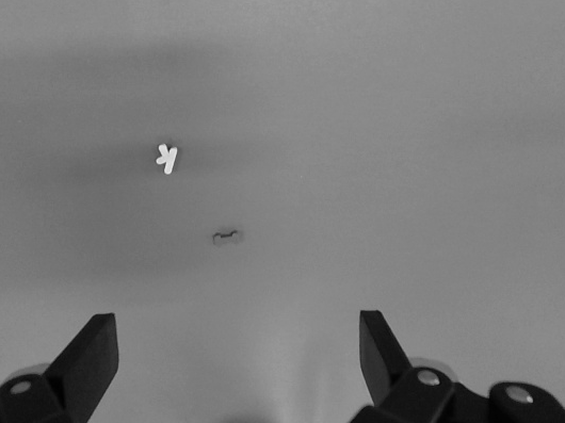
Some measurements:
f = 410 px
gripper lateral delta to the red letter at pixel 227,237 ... Left: 35 mm
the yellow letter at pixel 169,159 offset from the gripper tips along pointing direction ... 336 mm
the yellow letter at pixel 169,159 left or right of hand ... Left
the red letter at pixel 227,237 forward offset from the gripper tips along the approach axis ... 370 mm
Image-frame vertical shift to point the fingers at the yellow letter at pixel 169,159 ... Up
